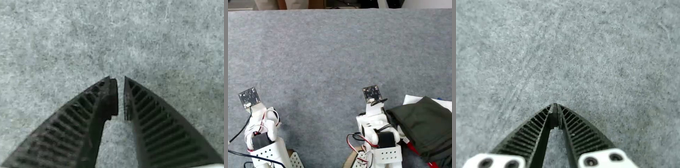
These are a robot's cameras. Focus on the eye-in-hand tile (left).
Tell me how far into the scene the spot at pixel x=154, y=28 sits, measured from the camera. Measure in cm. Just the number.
13.6
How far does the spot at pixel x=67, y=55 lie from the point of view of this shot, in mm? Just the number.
140
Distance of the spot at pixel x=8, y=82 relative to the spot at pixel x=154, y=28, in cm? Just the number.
8.0
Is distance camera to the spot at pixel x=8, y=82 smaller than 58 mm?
no
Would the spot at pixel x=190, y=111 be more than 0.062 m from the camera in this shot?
yes
